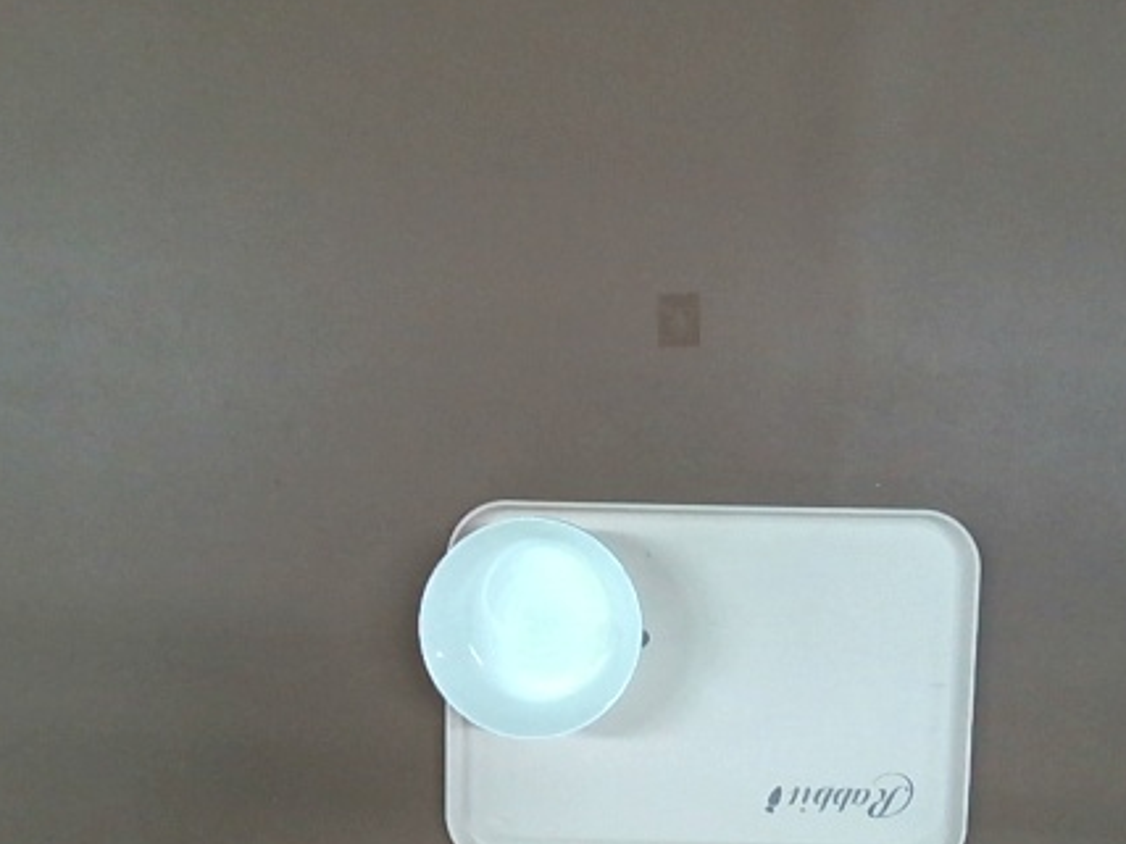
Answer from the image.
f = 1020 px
### depth from camera for the tray near (787, 740)
Use m. Roughly is fine. Digits only.
0.60

### Would you mind estimating how wide the white bowl near (530, 603) is in m? Roughly is fine. Digits only.
0.12

### How distant is the tray near (787, 740) from the white bowl near (530, 603) in m? Roughly is fine. Digits only.
0.17

